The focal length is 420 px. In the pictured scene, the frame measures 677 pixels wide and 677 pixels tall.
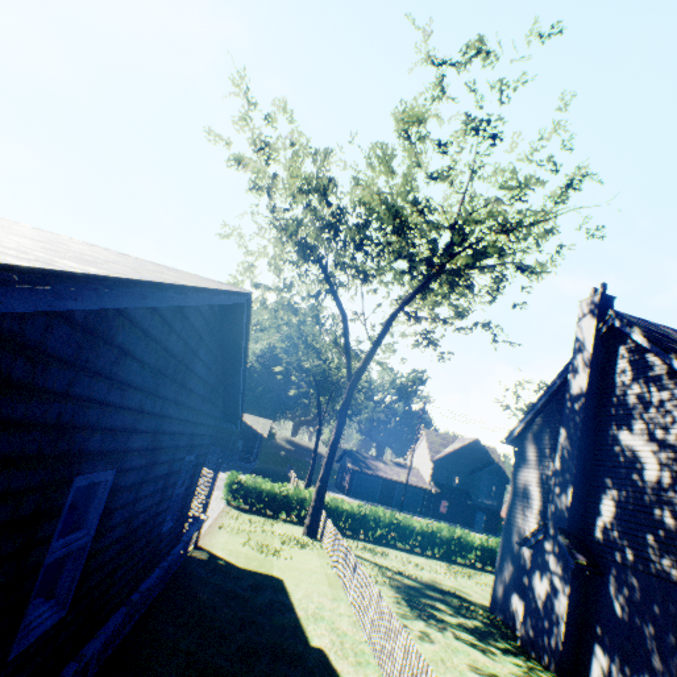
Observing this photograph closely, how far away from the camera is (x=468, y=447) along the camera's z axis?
5444 cm

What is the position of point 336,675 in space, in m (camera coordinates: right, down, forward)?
(-0.05, 7.10, 8.34)

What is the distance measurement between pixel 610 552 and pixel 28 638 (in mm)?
13857

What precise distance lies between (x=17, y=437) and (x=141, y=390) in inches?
85.6

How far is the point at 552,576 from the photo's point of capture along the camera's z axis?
12809 mm

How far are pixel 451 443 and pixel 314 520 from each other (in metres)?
40.5

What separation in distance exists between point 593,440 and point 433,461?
41186 millimetres

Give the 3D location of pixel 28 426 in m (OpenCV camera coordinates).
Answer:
(-2.19, 0.63, 2.90)

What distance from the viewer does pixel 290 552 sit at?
17191 millimetres

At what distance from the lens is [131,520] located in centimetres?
591

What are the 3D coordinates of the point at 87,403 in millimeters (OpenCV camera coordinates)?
(-2248, 596, 3699)

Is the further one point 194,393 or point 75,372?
point 194,393

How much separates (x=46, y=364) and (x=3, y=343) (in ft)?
1.69

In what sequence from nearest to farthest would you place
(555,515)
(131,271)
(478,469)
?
1. (131,271)
2. (555,515)
3. (478,469)

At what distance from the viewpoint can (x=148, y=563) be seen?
771 cm

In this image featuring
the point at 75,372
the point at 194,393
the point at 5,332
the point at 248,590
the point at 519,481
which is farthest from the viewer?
the point at 519,481

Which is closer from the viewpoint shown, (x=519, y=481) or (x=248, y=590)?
(x=248, y=590)

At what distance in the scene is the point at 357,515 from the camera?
82.6ft

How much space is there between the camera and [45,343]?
2.87 m

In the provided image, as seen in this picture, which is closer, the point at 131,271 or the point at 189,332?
the point at 131,271

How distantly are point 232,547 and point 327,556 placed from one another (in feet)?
15.4

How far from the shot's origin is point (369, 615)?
1064 cm

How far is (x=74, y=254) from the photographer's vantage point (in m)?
3.21
